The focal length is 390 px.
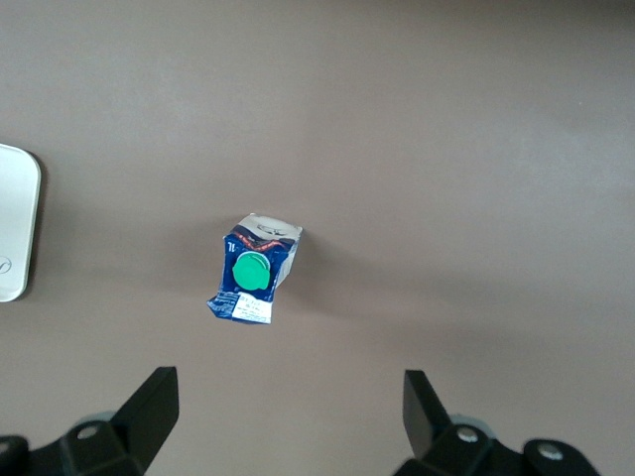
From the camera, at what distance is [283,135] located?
20.40 inches

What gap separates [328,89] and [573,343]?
0.514m

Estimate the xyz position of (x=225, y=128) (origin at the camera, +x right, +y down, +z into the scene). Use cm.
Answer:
(-12.7, -15.0, 51.7)

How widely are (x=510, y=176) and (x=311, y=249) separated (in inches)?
11.58

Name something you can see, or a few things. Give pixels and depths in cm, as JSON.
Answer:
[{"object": "green cap", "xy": [249, 272], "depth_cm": 34.6}]

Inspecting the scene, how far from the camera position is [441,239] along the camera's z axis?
54.2cm

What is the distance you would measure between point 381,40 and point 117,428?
518 mm

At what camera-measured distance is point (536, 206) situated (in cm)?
53.4

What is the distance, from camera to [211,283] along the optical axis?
0.552 meters

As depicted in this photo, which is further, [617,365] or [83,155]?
[617,365]

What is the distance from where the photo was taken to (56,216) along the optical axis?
53.6 cm

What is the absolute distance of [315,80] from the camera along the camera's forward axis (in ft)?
1.662

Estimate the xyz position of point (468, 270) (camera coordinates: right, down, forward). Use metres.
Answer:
(0.214, 0.044, 0.549)

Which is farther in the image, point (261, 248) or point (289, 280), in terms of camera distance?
point (289, 280)

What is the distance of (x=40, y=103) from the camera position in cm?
51.1

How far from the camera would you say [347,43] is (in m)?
0.499

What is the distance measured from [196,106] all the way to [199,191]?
0.114 m
